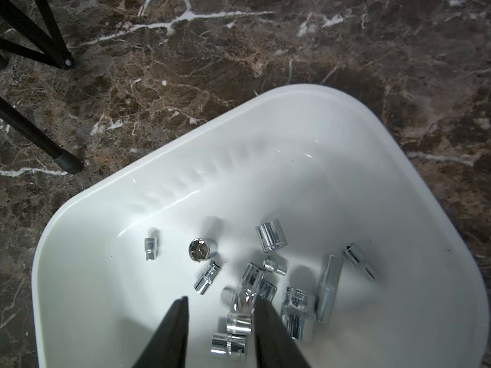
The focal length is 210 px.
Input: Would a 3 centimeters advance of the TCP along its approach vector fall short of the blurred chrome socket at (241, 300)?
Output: Yes
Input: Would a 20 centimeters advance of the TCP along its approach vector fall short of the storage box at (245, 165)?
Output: No
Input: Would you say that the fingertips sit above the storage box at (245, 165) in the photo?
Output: No
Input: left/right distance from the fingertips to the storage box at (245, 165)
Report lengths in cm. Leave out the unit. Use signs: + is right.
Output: 2.3
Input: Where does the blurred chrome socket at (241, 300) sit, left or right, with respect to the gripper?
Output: right
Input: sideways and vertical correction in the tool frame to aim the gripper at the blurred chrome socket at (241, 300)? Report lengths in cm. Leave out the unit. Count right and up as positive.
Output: [1.8, -6.4]
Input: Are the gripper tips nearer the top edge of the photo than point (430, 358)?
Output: Yes
